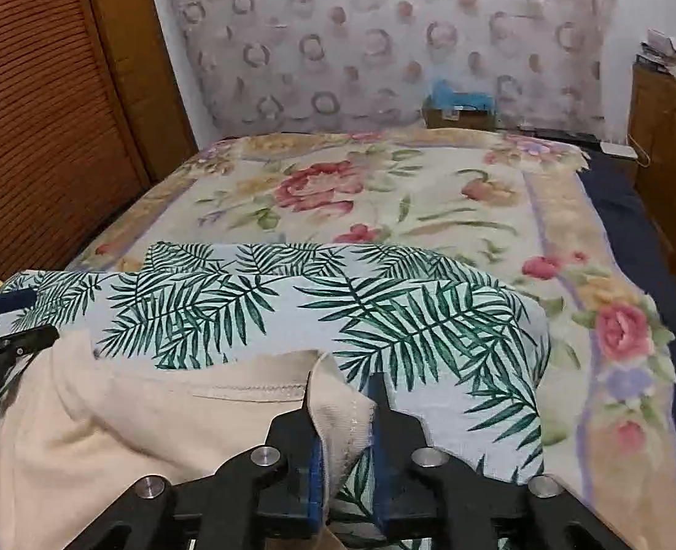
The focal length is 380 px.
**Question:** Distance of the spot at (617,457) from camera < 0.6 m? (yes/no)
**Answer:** Yes

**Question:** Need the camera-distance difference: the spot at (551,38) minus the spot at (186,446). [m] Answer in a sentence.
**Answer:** It's 1.11 m farther away.

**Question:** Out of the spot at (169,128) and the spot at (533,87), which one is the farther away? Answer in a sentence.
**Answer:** The more distant is the spot at (169,128).

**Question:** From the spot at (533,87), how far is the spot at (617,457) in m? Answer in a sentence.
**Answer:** It's about 1.62 m.

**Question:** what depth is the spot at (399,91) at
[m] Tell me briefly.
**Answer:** Approximately 1.67 m.

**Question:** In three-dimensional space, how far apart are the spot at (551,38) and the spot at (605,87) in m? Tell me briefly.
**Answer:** Somewhere around 0.34 m.

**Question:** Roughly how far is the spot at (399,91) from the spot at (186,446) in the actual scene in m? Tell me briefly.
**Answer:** Just about 1.83 m.

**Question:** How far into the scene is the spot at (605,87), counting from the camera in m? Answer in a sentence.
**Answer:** It's about 1.28 m away.

